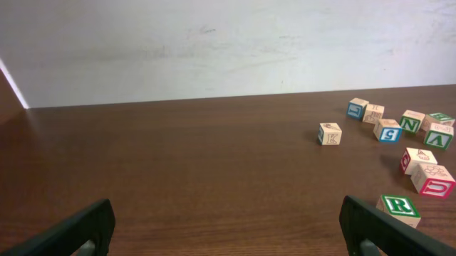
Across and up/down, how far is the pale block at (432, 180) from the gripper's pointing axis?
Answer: right: 26.0cm, down: 11.6cm
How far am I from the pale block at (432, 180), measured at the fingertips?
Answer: 32.7cm
